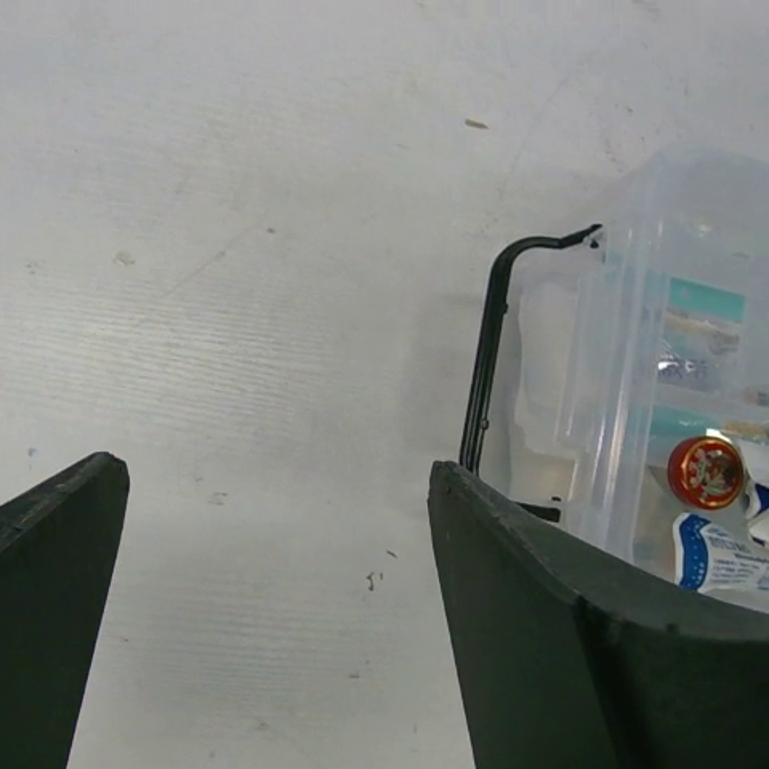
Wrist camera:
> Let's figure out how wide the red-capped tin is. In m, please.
0.026 m
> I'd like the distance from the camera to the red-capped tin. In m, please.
0.238 m
